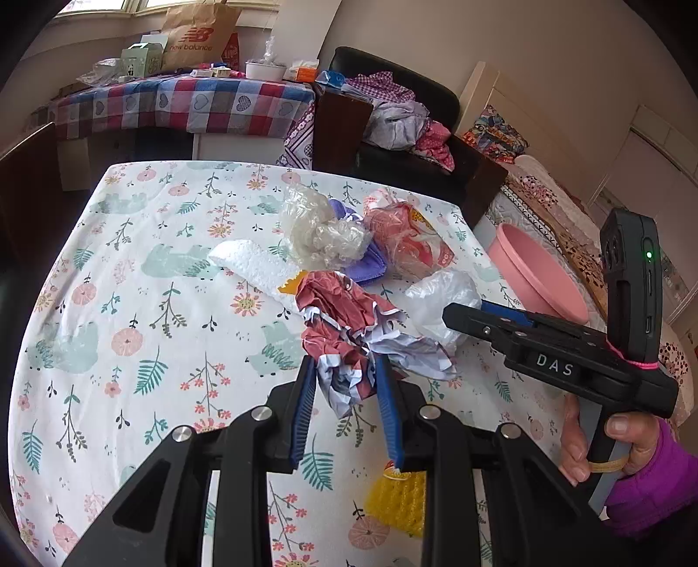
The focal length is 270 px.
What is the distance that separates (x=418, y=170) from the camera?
0.973m

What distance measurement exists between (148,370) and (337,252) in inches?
6.15

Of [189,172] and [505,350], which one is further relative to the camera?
[189,172]

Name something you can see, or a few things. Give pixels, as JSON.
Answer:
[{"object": "clear crumpled bag", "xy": [318, 231]}]

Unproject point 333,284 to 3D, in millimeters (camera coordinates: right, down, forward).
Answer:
(-7, -6, 137)

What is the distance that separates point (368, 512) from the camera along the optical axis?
0.355ft

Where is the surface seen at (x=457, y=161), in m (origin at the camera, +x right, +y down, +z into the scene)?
(0.534, -0.658, 1.112)

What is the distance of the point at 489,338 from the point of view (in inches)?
6.10

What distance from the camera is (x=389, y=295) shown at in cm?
23.2

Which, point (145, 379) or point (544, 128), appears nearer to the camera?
point (145, 379)

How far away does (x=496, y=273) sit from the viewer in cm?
31.8

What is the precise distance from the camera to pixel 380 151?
3.034ft

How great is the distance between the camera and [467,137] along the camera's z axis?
1.325 m

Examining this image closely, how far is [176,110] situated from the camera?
591 millimetres

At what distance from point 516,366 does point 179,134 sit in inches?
50.33

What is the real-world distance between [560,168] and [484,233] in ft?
4.947

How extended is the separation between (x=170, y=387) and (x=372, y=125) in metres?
1.093
